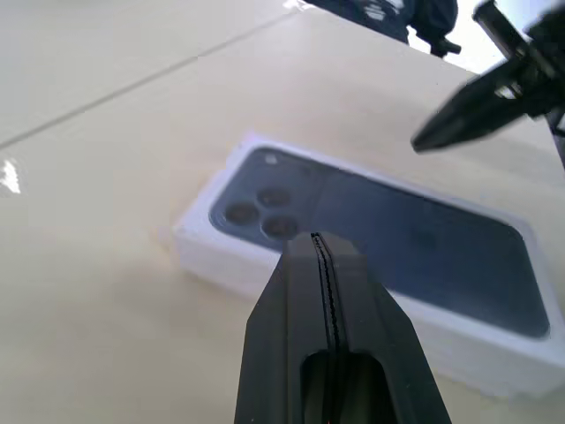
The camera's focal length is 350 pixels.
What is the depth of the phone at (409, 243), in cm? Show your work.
True span ≈ 15.4 cm
Edge pixels: (228, 183), (536, 286)
Span in the image = √((536 - 228)² + (286 - 183)²) = 325 px
Distance = focal length × true span / span in the image = 350 × 15.4 / 325 = 16.6 cm
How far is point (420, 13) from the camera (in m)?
0.943
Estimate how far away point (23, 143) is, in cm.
22.7
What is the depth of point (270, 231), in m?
0.157
